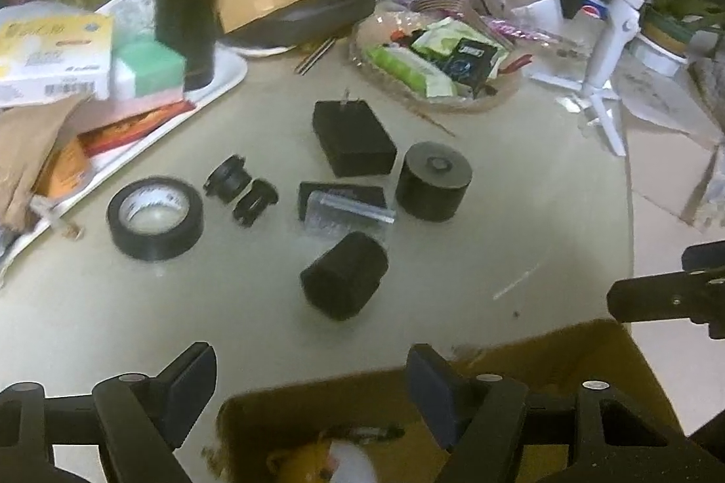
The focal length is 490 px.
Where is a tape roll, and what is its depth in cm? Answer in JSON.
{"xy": [153, 217], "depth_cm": 36.6}
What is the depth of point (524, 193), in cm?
44.6
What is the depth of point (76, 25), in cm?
37.0
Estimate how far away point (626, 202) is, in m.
0.47
